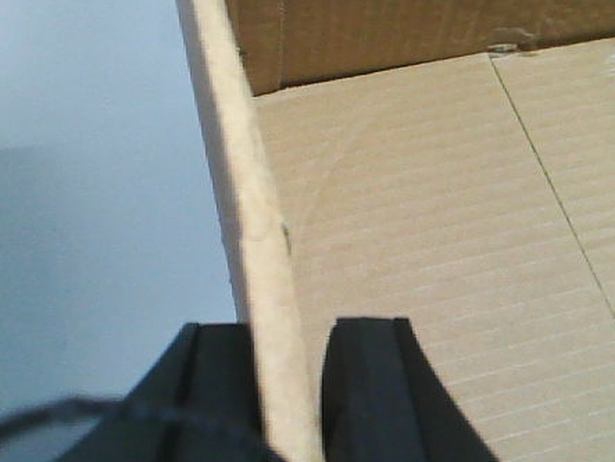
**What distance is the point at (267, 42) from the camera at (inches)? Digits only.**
12.0

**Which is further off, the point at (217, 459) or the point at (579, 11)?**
point at (579, 11)

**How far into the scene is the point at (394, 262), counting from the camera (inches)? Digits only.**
12.1

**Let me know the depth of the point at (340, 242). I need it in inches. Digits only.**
12.1

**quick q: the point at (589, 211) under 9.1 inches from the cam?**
no

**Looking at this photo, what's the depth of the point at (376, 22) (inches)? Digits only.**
12.3

